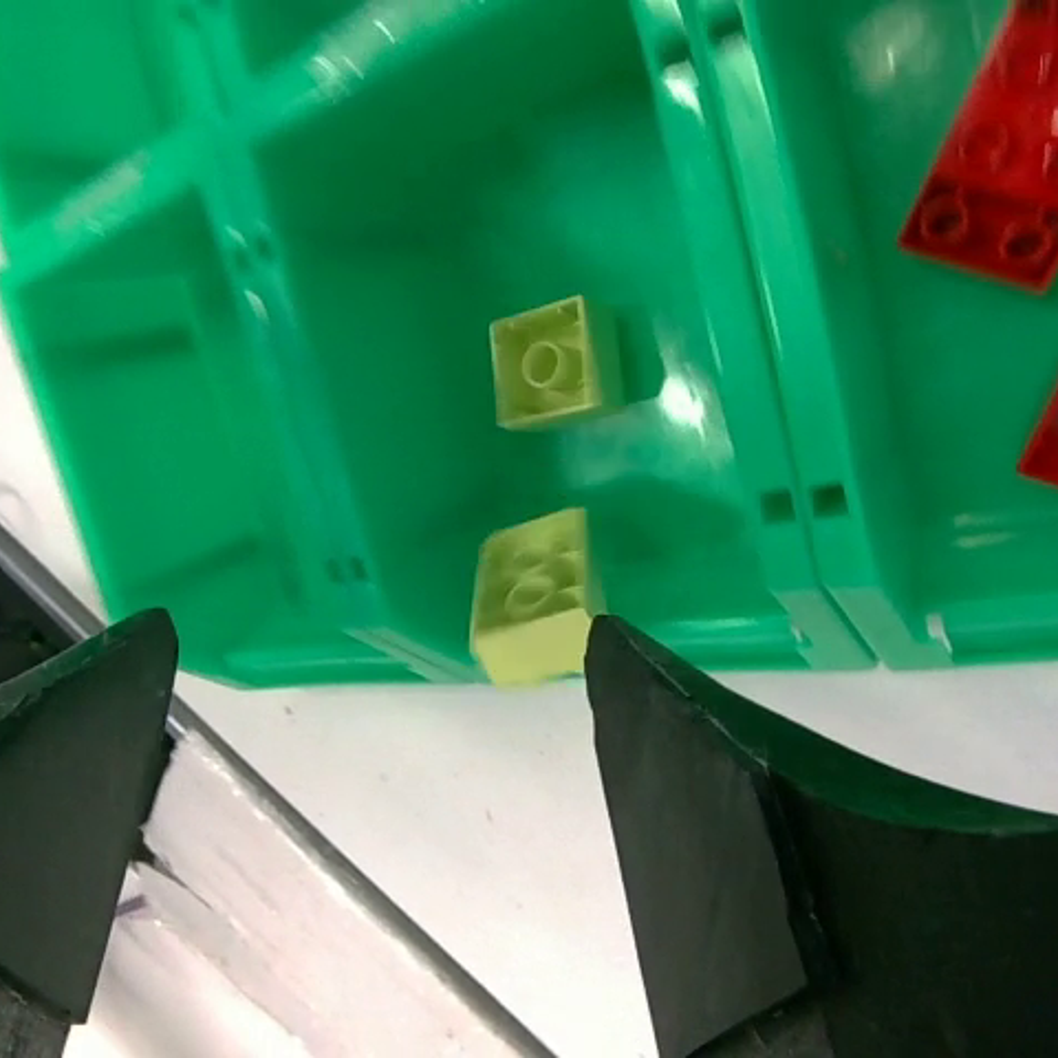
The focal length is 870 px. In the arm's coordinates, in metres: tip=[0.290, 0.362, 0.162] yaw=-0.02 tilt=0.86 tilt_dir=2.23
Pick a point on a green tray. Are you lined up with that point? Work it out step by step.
Green tray: at (274, 210)
Going straight down, the gripper lands at: (674, 494)
Gap right in the image ≈ -0.082 m
Gap up in the image ≈ 0.079 m
Image right, in the arm's axes = (cos(yaw), sin(yaw)) = (cos(-0.02), sin(-0.02)) = (1.000, -0.020)
Image up, in the arm's axes = (-sin(yaw), cos(yaw)) = (0.020, 1.000)
Move = gap right × image right + gap up × image up = -0.082 × (1.000, -0.020) + 0.079 × (0.020, 1.000) = (-0.080, 0.081) m
Goal = tip + move = (0.290, 0.362) + (-0.080, 0.081) = (0.210, 0.443) m
Length of the move = √((-0.080)² + 0.081²) = 0.114 m
Lined up (within 0.02 m)? 0.114 ≥ 0.02, so no
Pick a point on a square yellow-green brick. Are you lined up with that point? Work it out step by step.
Square yellow-green brick: at (534, 596)
Going straight down, the gripper lands at: (674, 494)
Gap right in the image ≈ -0.016 m
Gap up in the image ≈ -0.019 m
Image right, in the arm's axes = (cos(yaw), sin(yaw)) = (cos(-0.02), sin(-0.02)) = (1.000, -0.020)
Image up, in the arm's axes = (-sin(yaw), cos(yaw)) = (0.020, 1.000)
Move = gap right × image right + gap up × image up = -0.016 × (1.000, -0.020) + (-0.019) × (0.020, 1.000) = (-0.016, -0.019) m
Goal = tip + move = (0.290, 0.362) + (-0.016, -0.019) = (0.274, 0.343) m
Length of the move = √((-0.016)² + (-0.019)²) = 0.025 m
Lined up (within 0.02 m)? 0.025 ≥ 0.02, so no
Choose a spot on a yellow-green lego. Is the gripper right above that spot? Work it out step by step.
Yellow-green lego: at (554, 351)
Going straight down, the gripper lands at: (674, 494)
Gap right in the image ≈ -0.029 m
Gap up in the image ≈ 0.042 m
Image right, in the arm's axes = (cos(yaw), sin(yaw)) = (cos(-0.02), sin(-0.02)) = (1.000, -0.020)
Image up, in the arm's axes = (-sin(yaw), cos(yaw)) = (0.020, 1.000)
Move = gap right × image right + gap up × image up = -0.029 × (1.000, -0.020) + 0.042 × (0.020, 1.000) = (-0.028, 0.043) m
Goal = tip + move = (0.290, 0.362) + (-0.028, 0.043) = (0.262, 0.405) m
Length of the move = √((-0.028)² + 0.043²) = 0.051 m
Lined up (within 0.02 m)? 0.051 ≥ 0.02, so no
